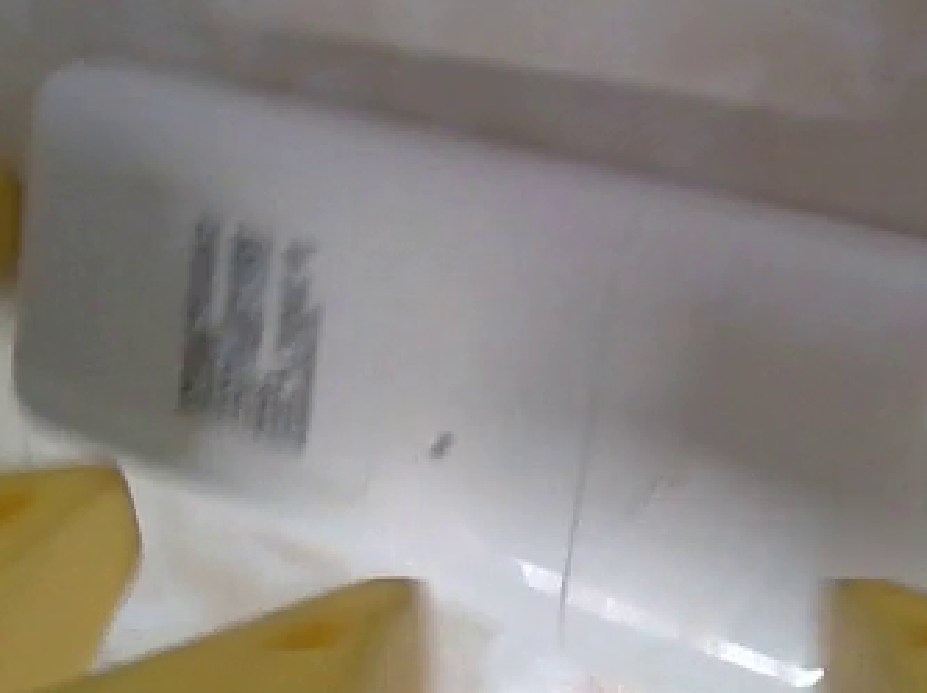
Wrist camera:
measured fingertip distance to the white plastic battery cover near (613,404) ... 1.0 inches
